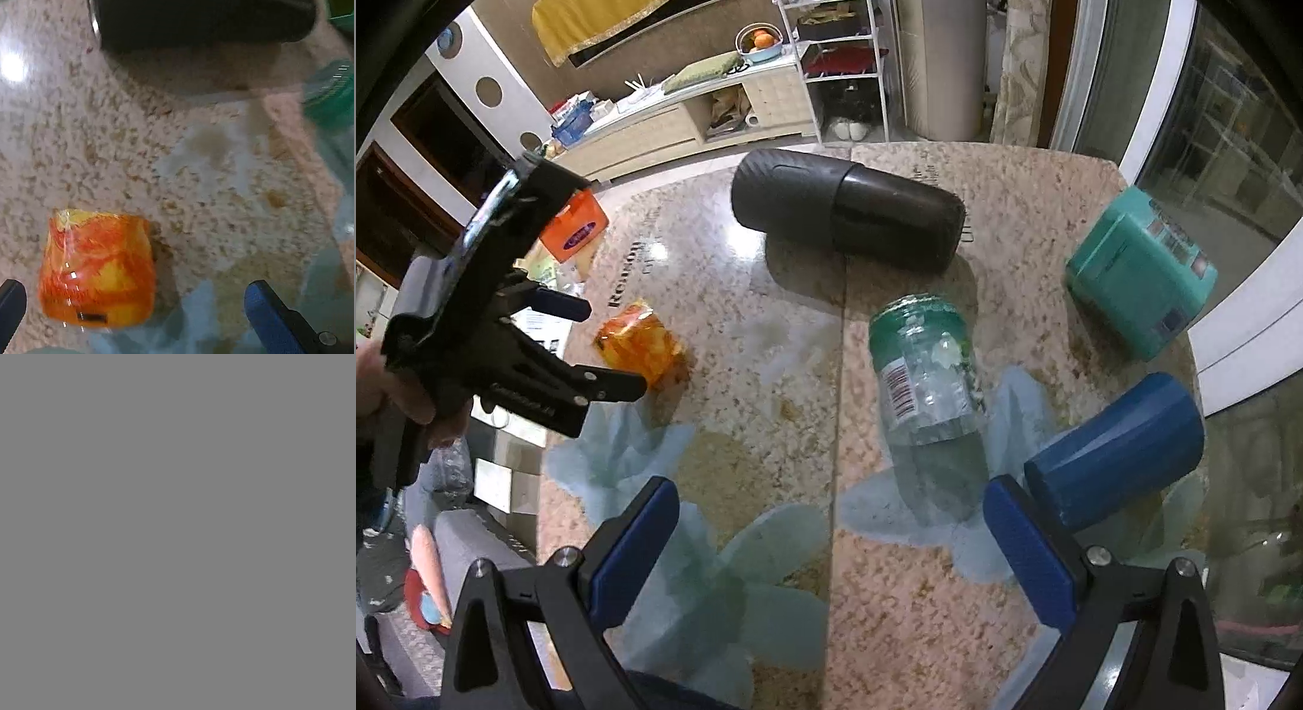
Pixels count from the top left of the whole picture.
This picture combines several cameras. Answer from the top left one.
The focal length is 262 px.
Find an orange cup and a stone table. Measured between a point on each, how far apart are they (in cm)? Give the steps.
Orange cup: at (98, 270), depth: about 11.4 cm
Stone table: at (59, 129), depth: about 17.4 cm
Difference in the image plane: about 9.2 cm
Depth difference = 17.4 - 11.4 = 6.0 cm
Straight-line distance = sqrt(difference in the image plane^2 + depth difference^2) = sqrt(9.2^2 + 6.0^2) = 11.0 cm
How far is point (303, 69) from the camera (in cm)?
18.6
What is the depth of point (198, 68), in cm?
18.0
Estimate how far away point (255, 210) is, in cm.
18.2
